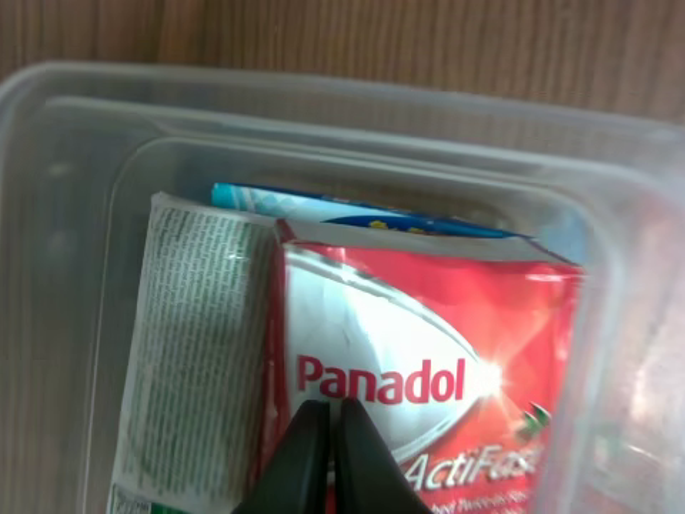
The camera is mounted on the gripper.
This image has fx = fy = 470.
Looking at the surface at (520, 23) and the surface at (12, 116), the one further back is the surface at (12, 116).
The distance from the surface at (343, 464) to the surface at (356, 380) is 0.026 metres.
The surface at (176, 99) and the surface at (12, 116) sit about 0.082 metres from each other.
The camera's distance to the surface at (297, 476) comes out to 0.063 metres.
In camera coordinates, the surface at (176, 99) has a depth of 0.183 metres.
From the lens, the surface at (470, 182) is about 0.159 metres away.
